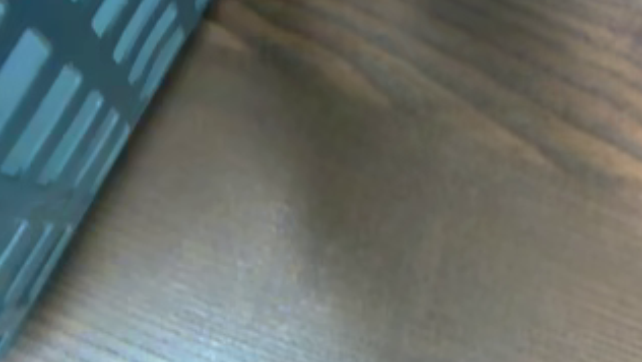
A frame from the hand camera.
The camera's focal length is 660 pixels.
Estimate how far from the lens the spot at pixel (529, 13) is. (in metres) Approximately 0.281 m.
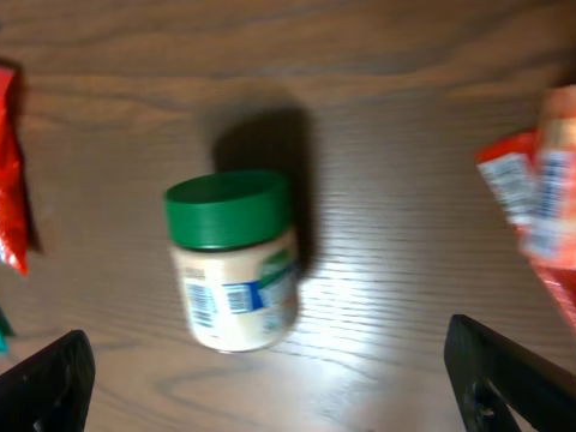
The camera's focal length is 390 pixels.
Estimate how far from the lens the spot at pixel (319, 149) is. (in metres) Approximately 0.219 m.
